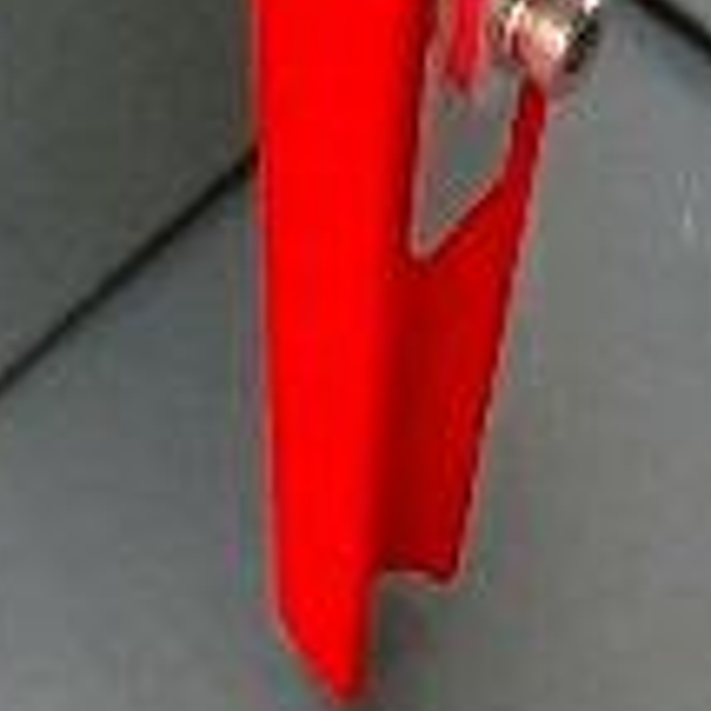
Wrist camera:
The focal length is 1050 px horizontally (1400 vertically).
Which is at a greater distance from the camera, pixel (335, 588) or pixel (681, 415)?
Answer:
pixel (681, 415)
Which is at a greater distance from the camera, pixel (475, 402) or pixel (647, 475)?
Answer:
pixel (647, 475)
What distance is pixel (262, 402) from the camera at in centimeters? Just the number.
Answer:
29.7
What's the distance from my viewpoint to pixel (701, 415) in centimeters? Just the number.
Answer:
29.5
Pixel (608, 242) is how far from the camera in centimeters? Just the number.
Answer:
32.3
